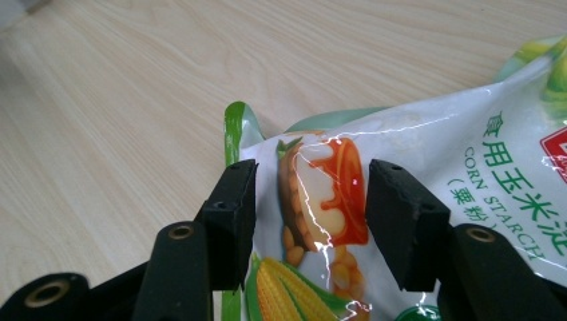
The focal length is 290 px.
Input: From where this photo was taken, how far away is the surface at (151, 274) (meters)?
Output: approximately 0.054 m
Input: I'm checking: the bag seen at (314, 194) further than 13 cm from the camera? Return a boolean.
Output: false
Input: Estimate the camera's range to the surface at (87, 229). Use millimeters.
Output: approximately 167 mm
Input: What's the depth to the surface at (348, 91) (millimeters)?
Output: approximately 185 mm
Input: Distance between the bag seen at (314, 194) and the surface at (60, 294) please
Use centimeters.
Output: approximately 7.2 cm
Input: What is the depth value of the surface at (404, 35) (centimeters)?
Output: approximately 20.1 cm
